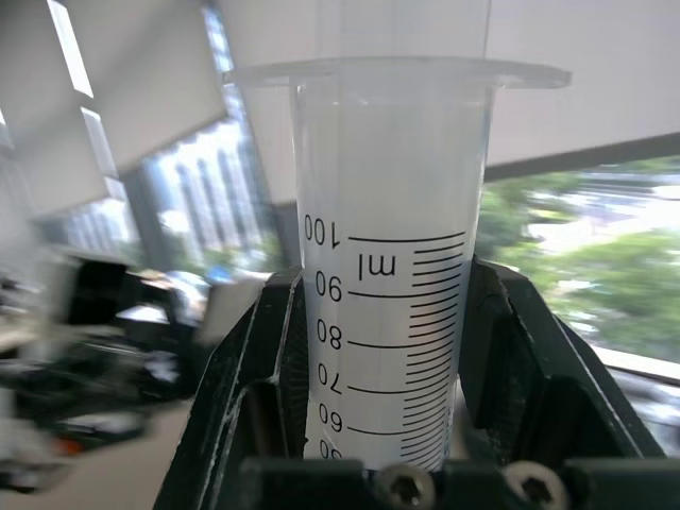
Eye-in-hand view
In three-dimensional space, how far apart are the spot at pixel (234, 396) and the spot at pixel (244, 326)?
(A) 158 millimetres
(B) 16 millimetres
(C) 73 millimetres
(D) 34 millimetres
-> (B) 16 millimetres
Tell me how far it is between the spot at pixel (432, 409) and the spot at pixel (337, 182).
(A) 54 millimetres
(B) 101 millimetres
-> (A) 54 millimetres
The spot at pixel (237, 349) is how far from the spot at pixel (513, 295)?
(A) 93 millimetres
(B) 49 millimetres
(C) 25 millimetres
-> (B) 49 millimetres
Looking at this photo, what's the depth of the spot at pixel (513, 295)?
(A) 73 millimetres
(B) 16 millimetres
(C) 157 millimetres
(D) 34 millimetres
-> (A) 73 millimetres
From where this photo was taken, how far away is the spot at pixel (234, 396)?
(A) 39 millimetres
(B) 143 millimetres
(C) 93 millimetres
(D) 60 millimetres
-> (D) 60 millimetres
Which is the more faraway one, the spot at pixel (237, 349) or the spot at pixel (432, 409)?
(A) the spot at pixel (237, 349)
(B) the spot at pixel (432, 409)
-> (B) the spot at pixel (432, 409)
